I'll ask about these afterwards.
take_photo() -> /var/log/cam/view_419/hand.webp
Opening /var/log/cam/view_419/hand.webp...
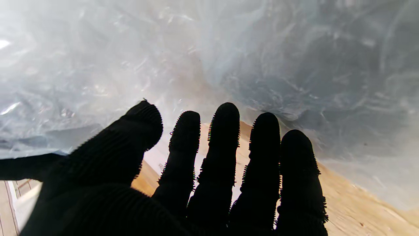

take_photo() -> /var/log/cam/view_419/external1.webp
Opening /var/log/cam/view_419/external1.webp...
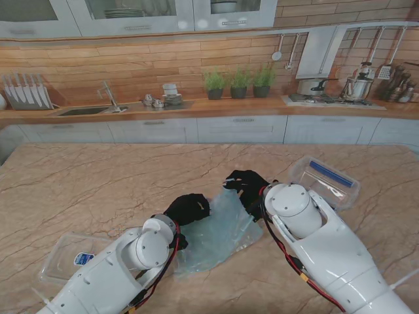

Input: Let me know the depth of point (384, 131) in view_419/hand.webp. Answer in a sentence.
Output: The z-distance from the camera to point (384, 131) in view_419/hand.webp is 7.5cm.
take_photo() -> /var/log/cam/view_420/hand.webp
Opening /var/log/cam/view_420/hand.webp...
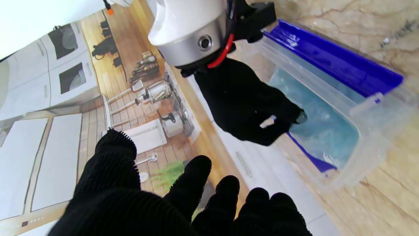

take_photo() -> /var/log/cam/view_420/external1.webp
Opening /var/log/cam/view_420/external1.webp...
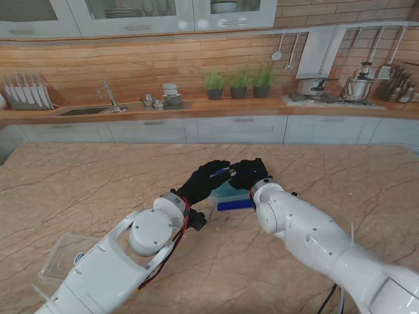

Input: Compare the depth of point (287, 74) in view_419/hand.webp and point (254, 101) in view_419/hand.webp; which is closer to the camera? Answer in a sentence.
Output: Between point (287, 74) in view_419/hand.webp and point (254, 101) in view_419/hand.webp, the lens is nearest to point (287, 74) in view_419/hand.webp.
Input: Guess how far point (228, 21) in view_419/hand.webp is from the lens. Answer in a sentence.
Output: The picture puts point (228, 21) in view_419/hand.webp at a depth of 9.3cm.
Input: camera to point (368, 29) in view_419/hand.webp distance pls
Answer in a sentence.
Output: The z-distance from the camera to point (368, 29) in view_419/hand.webp is 5.5cm.
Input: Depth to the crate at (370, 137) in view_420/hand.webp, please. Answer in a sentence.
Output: From the lens, the crate at (370, 137) in view_420/hand.webp is about 13.1cm away.
